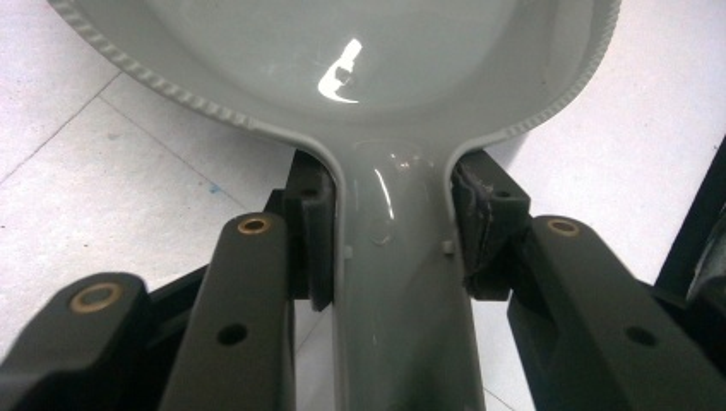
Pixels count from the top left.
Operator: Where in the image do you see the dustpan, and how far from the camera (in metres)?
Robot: column 386, row 129, 0.106 meters
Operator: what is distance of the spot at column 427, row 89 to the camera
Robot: 0.123 meters
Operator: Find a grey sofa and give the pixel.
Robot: Not in frame
